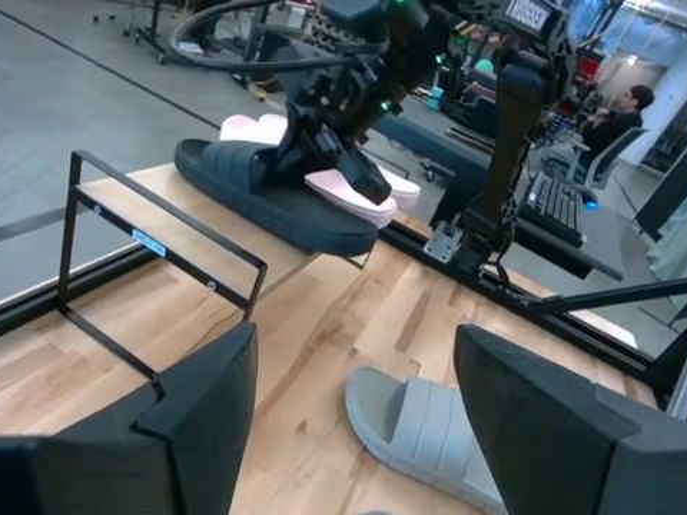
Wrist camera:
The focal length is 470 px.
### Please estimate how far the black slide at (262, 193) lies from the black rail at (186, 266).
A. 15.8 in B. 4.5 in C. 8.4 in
B.

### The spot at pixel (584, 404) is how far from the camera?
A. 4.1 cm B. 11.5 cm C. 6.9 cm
C.

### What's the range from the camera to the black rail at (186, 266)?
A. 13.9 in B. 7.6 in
A.

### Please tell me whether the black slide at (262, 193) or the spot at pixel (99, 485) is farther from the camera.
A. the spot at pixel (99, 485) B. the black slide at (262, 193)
B.

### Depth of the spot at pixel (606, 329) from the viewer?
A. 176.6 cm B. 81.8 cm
B.

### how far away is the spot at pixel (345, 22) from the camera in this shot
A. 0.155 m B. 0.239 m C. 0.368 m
C.

